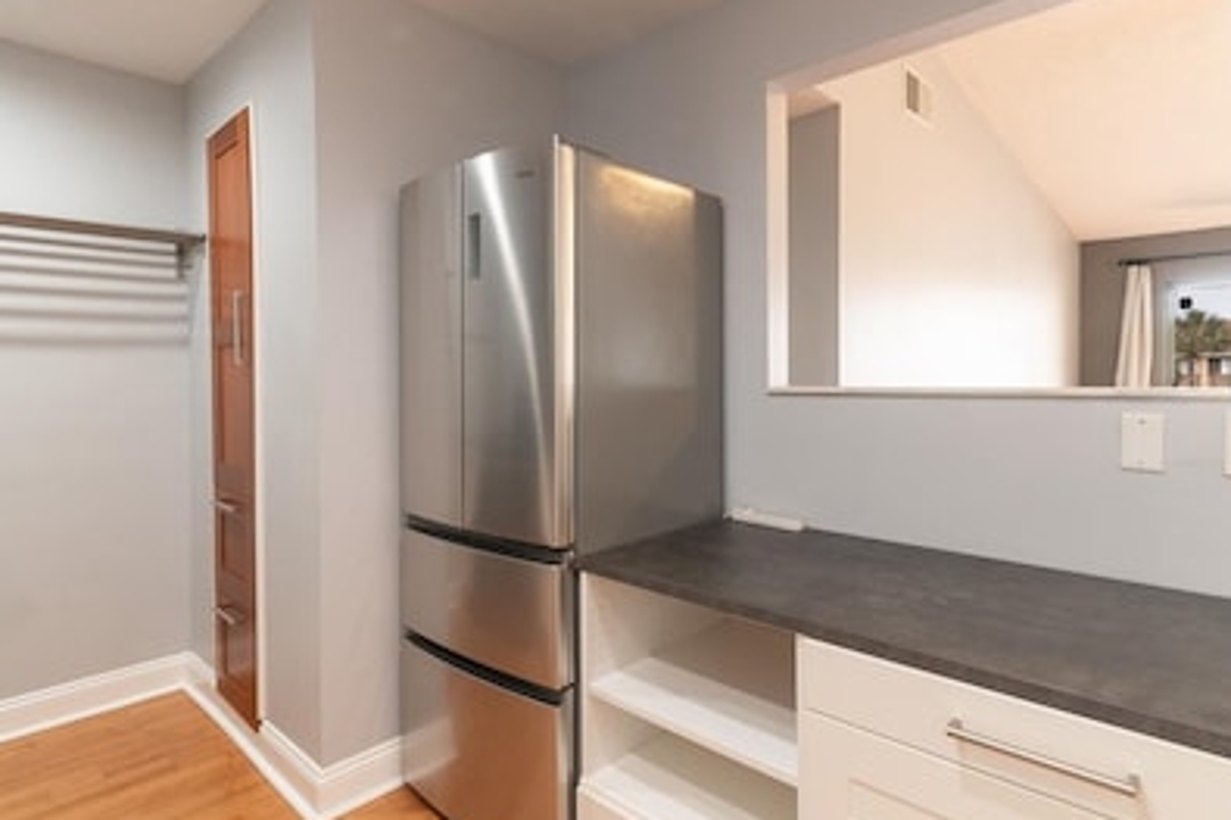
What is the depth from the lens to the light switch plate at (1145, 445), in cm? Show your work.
Edges: (1142, 411), (1142, 472)
Physical span across the view ≈ 12.3 cm
Span in pixels = 472 − 411 = 61 px
Focal length ≈ 680 px
Depth = focal length × physical span ÷ span in pixels = 680 × 12.3 ÷ 61 = 137.1 cm
